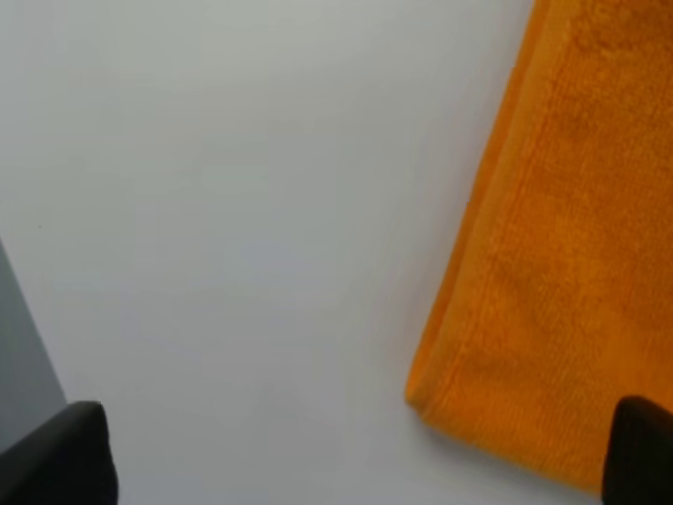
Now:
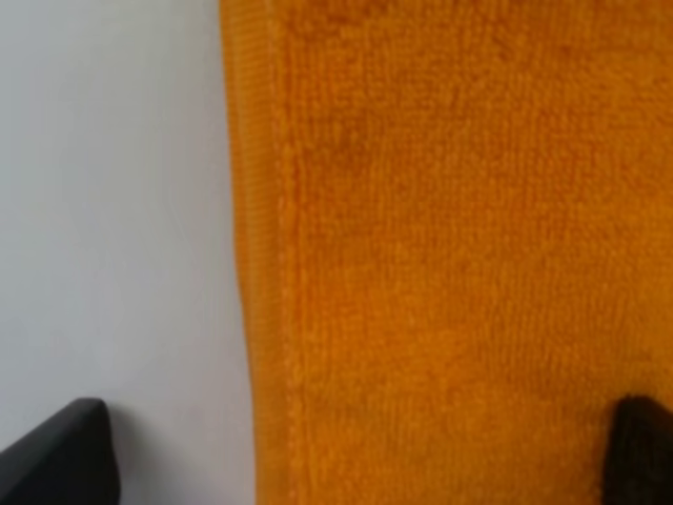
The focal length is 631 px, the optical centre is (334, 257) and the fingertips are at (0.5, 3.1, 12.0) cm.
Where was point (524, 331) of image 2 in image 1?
[646, 276]
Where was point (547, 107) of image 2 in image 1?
out of view
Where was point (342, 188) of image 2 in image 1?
[565, 146]
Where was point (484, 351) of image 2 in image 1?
[616, 282]
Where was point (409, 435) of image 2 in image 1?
[547, 313]
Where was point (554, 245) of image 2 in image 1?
out of view
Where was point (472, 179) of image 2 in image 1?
[647, 166]
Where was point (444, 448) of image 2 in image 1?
[566, 331]
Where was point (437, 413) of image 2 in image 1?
[572, 307]
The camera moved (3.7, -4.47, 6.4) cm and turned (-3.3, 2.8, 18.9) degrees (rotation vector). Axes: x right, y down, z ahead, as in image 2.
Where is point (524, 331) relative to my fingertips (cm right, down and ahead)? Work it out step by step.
In image 1: (646, 276)
Lens distortion: small
Corrected for the turn = (646, 276) rotated by (3.3, -2.8, -18.9) degrees = (594, 145)
Shift in y = 145 - 331 = -186 px
Pixels from centre = 145 - 257 = -112 px
Depth = (focal length · move down - pixels from centre · move ahead) / shift = (631 · (-4.47) - (-112) · 6.4) / (-186) = (-2820.57 - (-716.8)) / (-186) = -2103.77 / (-186) = 11.3 cm
Right of the camera = (x - centre x) · depth / focal length = (524 - 334) · 11.3 / 631 = 3.4 cm
Down from the camera = (y - centre y) · depth / focal length = (331 - 257) · 11.3 / 631 = 1.3 cm
From the fingertips = (right, down, depth) - fingertips = (3.4, 1.3, 11.3) - (0.5, 3.1, 12.0) = (2.9, -1.8, -0.7) cm
Between the fingers? no
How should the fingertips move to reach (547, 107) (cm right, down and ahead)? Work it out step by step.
In image 1: out of view, so can't triangulate
Depth by eye ≈ 10.1 cm
Right of the camera = (x - centre x) · depth / focal length = (547 - 334) · 10.1 / 631 = 3.4 cm
Down from the camera = (y - centre y) · depth / focal length = (107 - 257) · 10.1 / 631 = -2.4 cm
From the fingertips = (right, down, depth) - fingertips = (3.4, -2.4, 10.1) - (0.5, 3.1, 12.0) = (2.9, -5.5, -1.9) cm
Between the fingers? no
